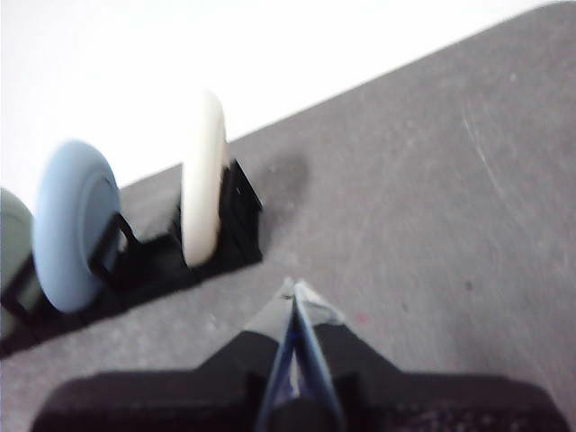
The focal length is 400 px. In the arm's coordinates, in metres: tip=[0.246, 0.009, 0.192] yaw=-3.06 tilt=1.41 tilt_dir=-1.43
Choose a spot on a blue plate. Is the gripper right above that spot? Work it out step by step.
Blue plate: at (78, 198)
Spot straight below the gripper: below the picture
Error right in the picture ≈ -0.249 m
Error up in the picture ≈ 0.269 m
Picture right, in the arm's axes = (cos(yaw), sin(yaw)) = (cos(-3.06), sin(-3.06)) = (-0.997, -0.082)
Picture up, in the arm's axes = (-sin(yaw), cos(yaw)) = (0.082, -0.997)
Move = error right * picture right + error up * picture up = -0.249 * (-0.997, -0.082) + 0.269 * (0.082, -0.997) = (0.270, -0.248) m
Goal = tip + move = (0.246, 0.009) + (0.270, -0.248) = (0.516, -0.239) m
Length of the move = sqrt(0.270^2 + (-0.248)^2) = 0.367 m
Lined up (within 0.02 m)? 0.367 >= 0.02, so no
